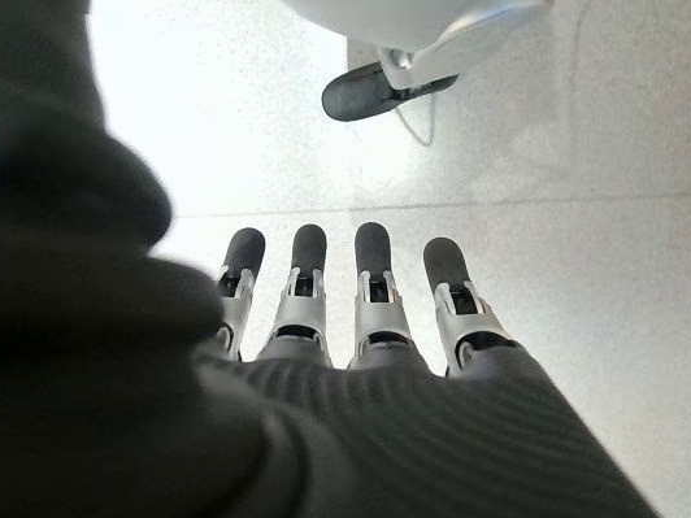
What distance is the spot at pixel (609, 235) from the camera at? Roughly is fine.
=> About 51 centimetres
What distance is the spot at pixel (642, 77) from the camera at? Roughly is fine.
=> About 45 centimetres
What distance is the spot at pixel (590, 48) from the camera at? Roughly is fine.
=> About 44 centimetres
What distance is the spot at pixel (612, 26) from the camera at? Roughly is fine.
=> About 43 centimetres
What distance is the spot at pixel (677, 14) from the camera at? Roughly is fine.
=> About 42 centimetres
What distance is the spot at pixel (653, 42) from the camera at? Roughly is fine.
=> About 44 centimetres
